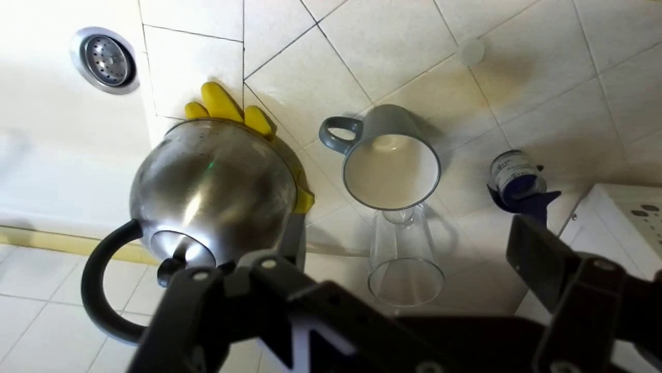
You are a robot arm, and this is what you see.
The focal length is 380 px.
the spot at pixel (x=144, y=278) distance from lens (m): 0.618
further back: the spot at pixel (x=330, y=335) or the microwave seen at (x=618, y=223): microwave seen at (x=618, y=223)
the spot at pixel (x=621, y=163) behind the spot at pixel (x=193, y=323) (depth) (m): 0.374
